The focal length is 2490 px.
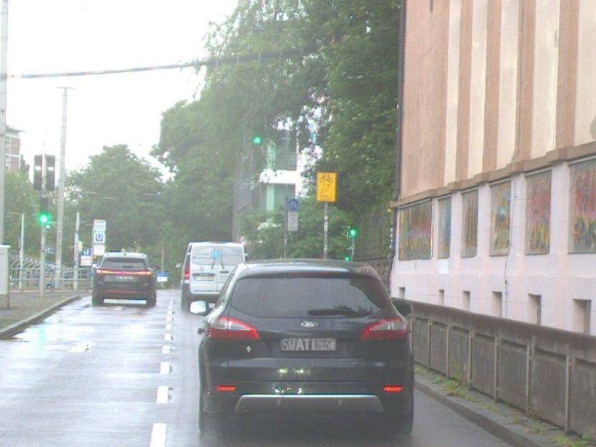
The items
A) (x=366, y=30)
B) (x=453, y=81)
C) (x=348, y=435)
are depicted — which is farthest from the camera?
(x=366, y=30)

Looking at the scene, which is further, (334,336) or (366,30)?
(366,30)

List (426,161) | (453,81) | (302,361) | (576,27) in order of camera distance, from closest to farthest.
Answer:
(302,361), (576,27), (453,81), (426,161)

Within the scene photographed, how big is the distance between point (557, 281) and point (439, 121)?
18685mm

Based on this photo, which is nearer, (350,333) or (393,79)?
(350,333)

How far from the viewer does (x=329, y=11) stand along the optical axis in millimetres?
74899

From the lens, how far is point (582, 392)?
19.6 meters

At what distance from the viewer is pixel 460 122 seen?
50.3 metres

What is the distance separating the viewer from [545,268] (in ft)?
122

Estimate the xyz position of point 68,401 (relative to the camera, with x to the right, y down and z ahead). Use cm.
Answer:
(-239, 184, 2596)

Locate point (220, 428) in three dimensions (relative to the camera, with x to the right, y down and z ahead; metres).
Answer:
(-0.62, 1.61, 19.64)

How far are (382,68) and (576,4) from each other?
26.8 m

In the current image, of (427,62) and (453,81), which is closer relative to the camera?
(453,81)

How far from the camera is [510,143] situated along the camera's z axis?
41.7 metres

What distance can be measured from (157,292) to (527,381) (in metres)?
49.1

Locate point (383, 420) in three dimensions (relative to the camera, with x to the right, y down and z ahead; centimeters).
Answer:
(71, 161, 2042)

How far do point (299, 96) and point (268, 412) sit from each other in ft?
174

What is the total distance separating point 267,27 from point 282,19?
0.56 meters

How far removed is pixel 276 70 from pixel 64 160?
7.15 m

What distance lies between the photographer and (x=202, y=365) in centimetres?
1988

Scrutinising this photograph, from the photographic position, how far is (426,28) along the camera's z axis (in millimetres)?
58164

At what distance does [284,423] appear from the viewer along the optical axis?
19.9 metres

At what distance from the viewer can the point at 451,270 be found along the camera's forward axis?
49887 millimetres
